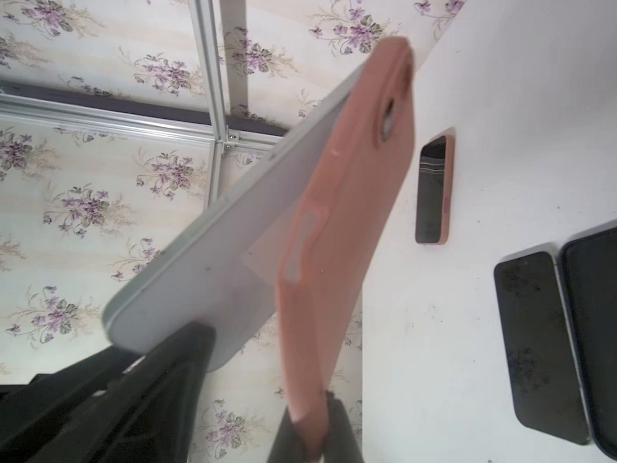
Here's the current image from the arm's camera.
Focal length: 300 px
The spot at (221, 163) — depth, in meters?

0.802 m

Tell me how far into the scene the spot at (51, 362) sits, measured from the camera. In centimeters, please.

62.8 cm

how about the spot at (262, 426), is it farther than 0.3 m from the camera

yes

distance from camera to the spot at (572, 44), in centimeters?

28.1 cm

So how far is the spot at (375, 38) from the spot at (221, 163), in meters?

0.453 m

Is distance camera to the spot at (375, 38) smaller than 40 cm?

no

